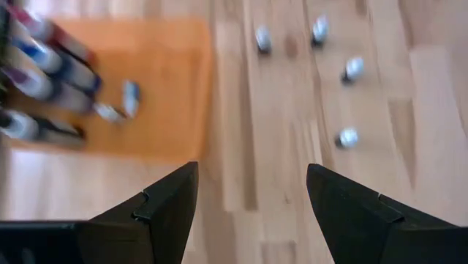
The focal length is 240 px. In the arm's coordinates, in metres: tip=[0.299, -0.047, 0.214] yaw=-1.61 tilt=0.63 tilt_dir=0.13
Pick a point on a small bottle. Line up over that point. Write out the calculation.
Small bottle: pixel (26, 127)
Where the gripper would land: (264, 191)
Offset right in the image ≈ -0.268 m
Offset up in the image ≈ 0.069 m
Image right, in the arm's axes = (cos(yaw), sin(yaw)) = (cos(-1.61), sin(-1.61)) = (-0.039, -0.999)
Image up, in the arm's axes = (-sin(yaw), cos(yaw)) = (0.999, -0.039)
Move = offset right × image right + offset up × image up = -0.268 × (-0.039, -0.999) + 0.069 × (0.999, -0.039) = (0.079, 0.265) m
Target = tip + move = (0.299, -0.047) + (0.079, 0.265) = (0.378, 0.218) m
Length of the move = √(0.079² + 0.265²) = 0.277 m
Lined up to begin with (within 0.02 m)? 0.277 ≥ 0.02, so no
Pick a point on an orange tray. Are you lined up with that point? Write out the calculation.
Orange tray: pixel (155, 52)
Where the gripper would land: (264, 191)
Offset right in the image ≈ -0.160 m
Offset up in the image ≈ 0.210 m
Image right, in the arm's axes = (cos(yaw), sin(yaw)) = (cos(-1.61), sin(-1.61)) = (-0.039, -0.999)
Image up, in the arm's axes = (-sin(yaw), cos(yaw)) = (0.999, -0.039)
Move = offset right × image right + offset up × image up = -0.160 × (-0.039, -0.999) + 0.210 × (0.999, -0.039) = (0.216, 0.152) m
Target = tip + move = (0.299, -0.047) + (0.216, 0.152) = (0.515, 0.105) m
Length of the move = √(0.216² + 0.152²) = 0.264 m
Lined up (within 0.02 m)? 0.264 ≥ 0.02, so no
